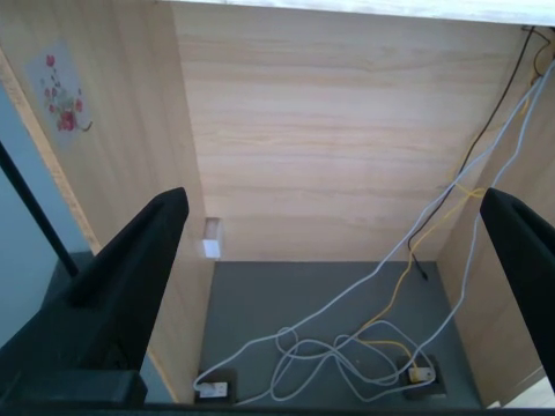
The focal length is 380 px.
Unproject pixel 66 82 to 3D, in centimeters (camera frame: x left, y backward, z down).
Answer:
(18.1, -35.9, -10.7)

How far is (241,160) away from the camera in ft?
2.918

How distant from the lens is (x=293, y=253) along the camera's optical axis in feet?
3.722

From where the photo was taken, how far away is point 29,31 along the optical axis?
0.310 meters

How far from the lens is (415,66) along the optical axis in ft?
2.427

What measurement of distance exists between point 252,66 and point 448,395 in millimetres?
882

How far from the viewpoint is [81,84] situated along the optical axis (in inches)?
15.16

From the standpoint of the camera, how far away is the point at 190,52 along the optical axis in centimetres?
71.8

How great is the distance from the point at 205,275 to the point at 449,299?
674mm

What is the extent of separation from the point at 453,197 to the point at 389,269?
0.295 m

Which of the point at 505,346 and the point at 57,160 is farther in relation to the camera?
the point at 505,346

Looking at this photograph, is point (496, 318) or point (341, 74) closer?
point (341, 74)

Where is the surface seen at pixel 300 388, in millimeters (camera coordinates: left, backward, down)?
(-55, -934, 439)

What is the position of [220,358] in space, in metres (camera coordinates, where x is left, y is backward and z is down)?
(0.139, -0.973, 0.375)

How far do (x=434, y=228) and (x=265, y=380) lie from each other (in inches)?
23.48

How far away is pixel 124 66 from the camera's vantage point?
0.482m

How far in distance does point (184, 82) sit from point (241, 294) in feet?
1.901

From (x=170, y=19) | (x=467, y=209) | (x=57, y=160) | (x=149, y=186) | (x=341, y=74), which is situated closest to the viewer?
(x=57, y=160)

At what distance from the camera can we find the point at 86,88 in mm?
393

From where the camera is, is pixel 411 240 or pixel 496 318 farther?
pixel 411 240

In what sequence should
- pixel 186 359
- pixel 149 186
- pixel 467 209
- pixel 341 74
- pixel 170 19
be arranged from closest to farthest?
1. pixel 149 186
2. pixel 170 19
3. pixel 341 74
4. pixel 186 359
5. pixel 467 209

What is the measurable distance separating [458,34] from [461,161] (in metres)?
0.311

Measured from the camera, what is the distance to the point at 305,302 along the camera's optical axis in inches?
42.23
